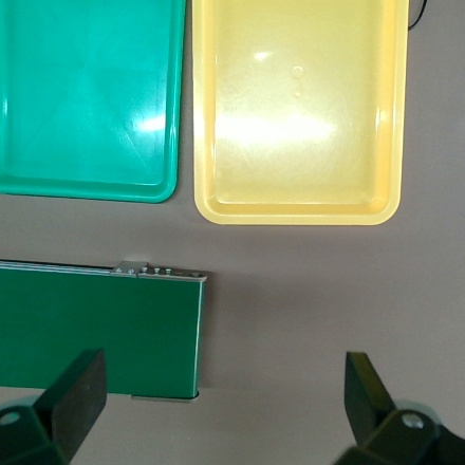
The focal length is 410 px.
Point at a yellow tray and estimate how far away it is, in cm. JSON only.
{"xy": [299, 37], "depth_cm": 52.8}
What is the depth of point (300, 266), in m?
0.562
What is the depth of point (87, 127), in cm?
53.5
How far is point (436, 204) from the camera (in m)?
0.557
